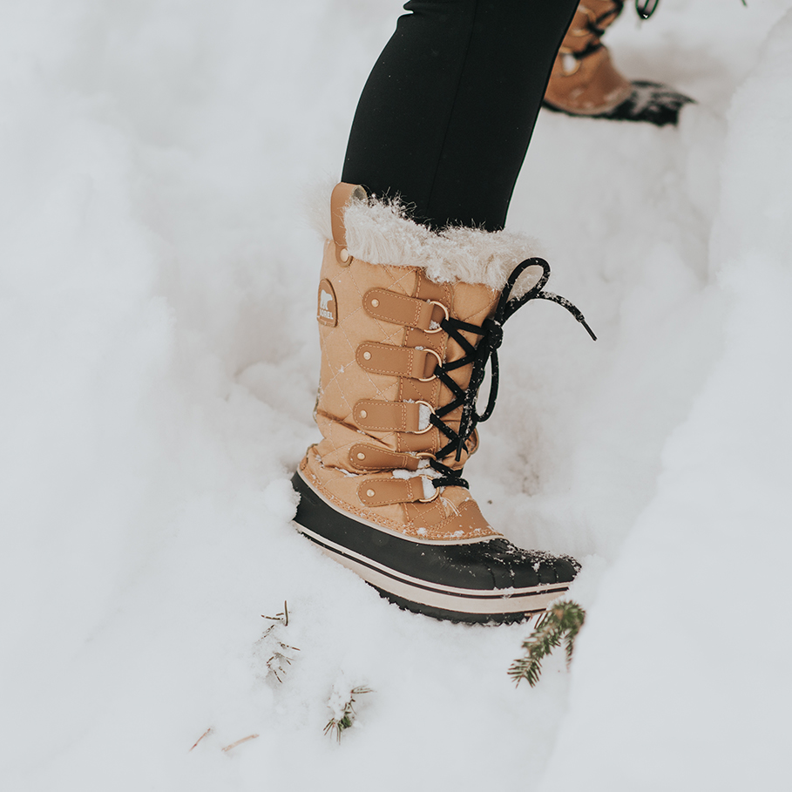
the pine sprig @ (548,639) span across: 1.4 in
approx. length of the pine sprig @ (548,639): 2.8 in
length estimate for the tan snow boot @ (415,414): 14.2 in
est. distance the white faux fur lining @ (430,246) to the black rubber sole @ (437,567): 10.7 in
